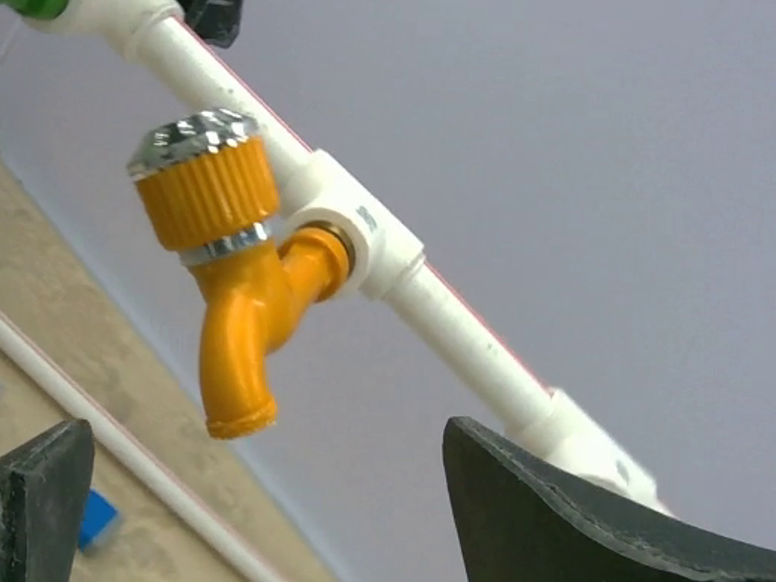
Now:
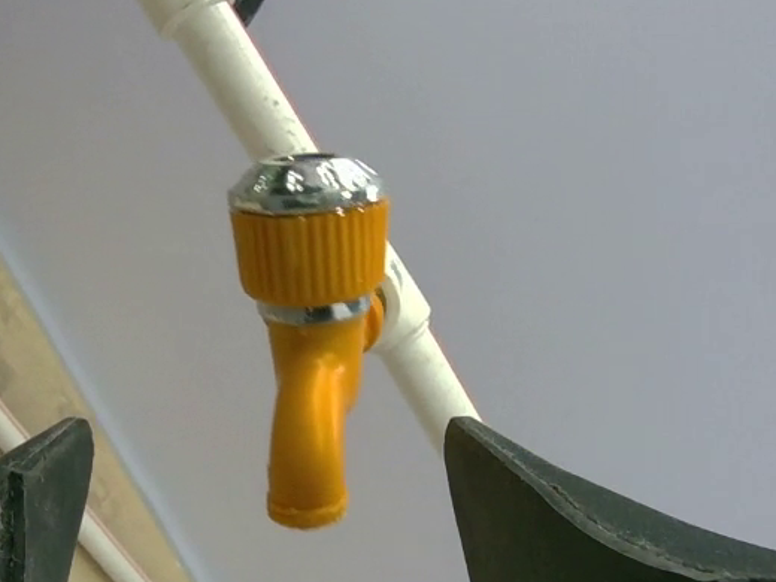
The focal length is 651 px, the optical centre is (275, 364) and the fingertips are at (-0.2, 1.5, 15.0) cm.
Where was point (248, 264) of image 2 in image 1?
[152, 220]
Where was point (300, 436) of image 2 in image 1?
[219, 359]
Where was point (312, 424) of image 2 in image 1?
[228, 347]
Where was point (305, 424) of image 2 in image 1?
[222, 348]
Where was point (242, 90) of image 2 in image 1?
[198, 87]
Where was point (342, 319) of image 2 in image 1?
[239, 249]
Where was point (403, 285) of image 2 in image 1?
[378, 227]
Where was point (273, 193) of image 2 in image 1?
[148, 153]
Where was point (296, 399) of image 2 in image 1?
[214, 328]
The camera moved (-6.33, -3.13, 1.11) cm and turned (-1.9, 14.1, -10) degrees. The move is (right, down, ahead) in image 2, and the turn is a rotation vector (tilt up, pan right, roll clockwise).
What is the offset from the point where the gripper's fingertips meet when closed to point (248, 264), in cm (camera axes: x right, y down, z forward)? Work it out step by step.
In image 1: (152, 220)
Lens distortion: small
Corrected for the turn = (152, 220) rotated by (1.9, -14.1, 10) degrees = (6, 149)
Parallax in x = 6 - 248 = -242 px
Pixels from centre = 6 - 275 = -269 px
Depth = (focal length * move right - pixels from centre * move ahead) / parallax = (651 * (-6.33) - (-269) * 1.11) / (-242) = (-4120.83 - (-298.59)) / (-242) = -3822.24 / (-242) = 15.8 cm
Right of the camera = (x - centre x) * depth / focal length = (248 - 275) * 15.8 / 651 = -0.7 cm
Down from the camera = (y - centre y) * depth / focal length = (264 - 364) * 15.8 / 651 = -2.4 cm
From the fingertips = (right, down, depth) - fingertips = (-0.7, -2.4, 15.8) - (-0.2, 1.5, 15.0) = (-0.5, -3.9, 0.8) cm
Between the fingers? no
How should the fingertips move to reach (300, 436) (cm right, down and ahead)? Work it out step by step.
In image 1: (219, 359)
Lens distortion: small
Corrected for the turn = (219, 359) rotated by (1.9, -14.1, 10) degrees = (55, 312)
Parallax in x = 55 - 300 = -245 px
Pixels from centre = 55 - 275 = -220 px
Depth = (focal length * move right - pixels from centre * move ahead) / parallax = (651 * (-6.33) - (-220) * 1.11) / (-245) = (-4120.83 - (-244.2)) / (-245) = -3876.63 / (-245) = 15.8 cm
Right of the camera = (x - centre x) * depth / focal length = (300 - 275) * 15.8 / 651 = 0.6 cm
Down from the camera = (y - centre y) * depth / focal length = (436 - 364) * 15.8 / 651 = 1.7 cm
From the fingertips = (right, down, depth) - fingertips = (0.6, 1.7, 15.8) - (-0.2, 1.5, 15.0) = (0.8, 0.2, 0.8) cm
Between the fingers? yes
